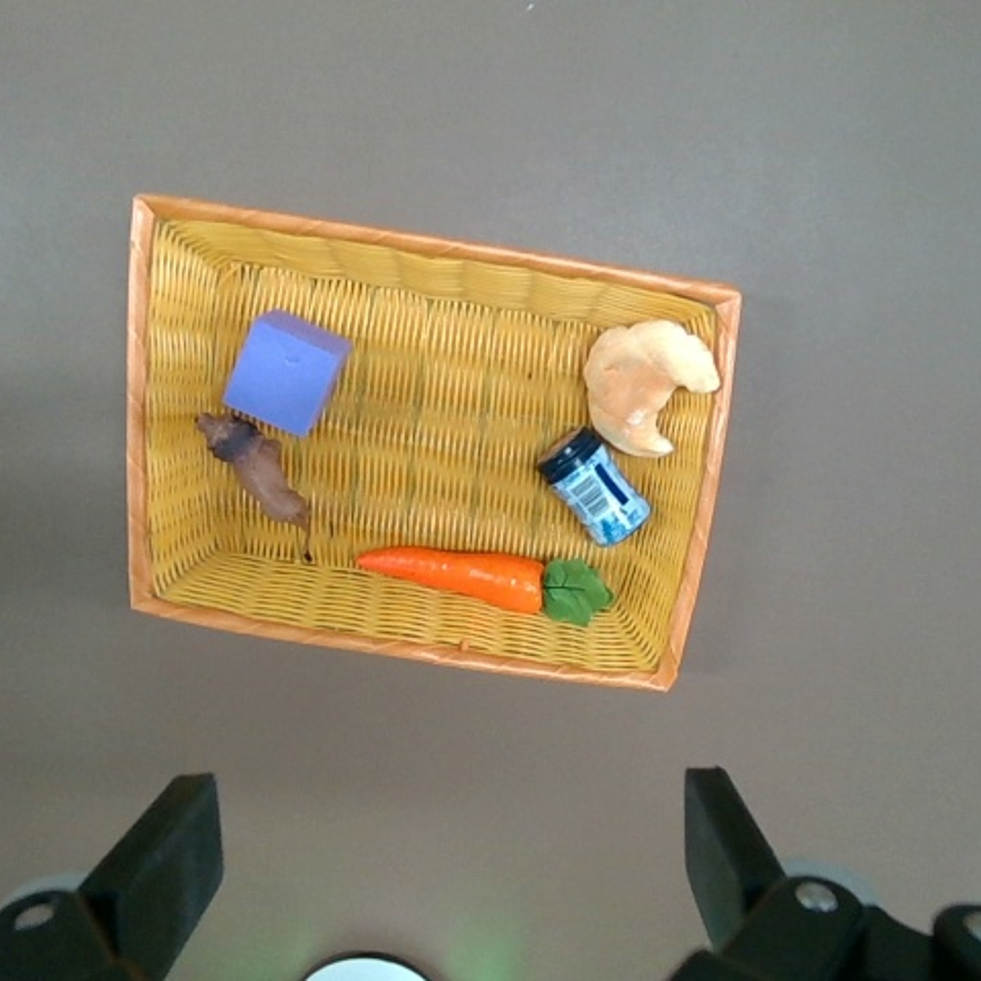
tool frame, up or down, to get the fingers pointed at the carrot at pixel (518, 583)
down

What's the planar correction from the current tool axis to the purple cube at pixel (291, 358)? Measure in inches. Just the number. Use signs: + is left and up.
(5.0, 4.2)

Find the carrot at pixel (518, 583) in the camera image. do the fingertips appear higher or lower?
Lower.

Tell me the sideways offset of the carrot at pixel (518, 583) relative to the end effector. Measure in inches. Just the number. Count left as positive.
-0.9

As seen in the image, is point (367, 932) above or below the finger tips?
Below.

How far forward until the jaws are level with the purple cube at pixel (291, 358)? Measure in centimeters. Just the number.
36.6

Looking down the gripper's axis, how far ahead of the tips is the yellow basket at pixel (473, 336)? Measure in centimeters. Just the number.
42.3

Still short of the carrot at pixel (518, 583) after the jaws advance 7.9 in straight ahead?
Yes.

